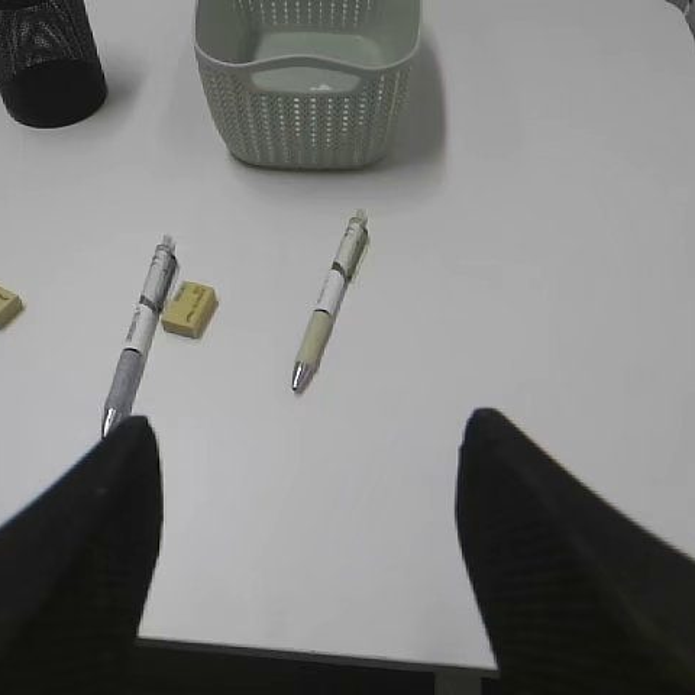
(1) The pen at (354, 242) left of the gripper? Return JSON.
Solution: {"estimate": false}
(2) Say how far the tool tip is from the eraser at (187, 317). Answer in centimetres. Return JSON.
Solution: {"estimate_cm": 29.9}
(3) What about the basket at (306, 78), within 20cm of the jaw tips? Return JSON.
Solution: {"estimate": false}
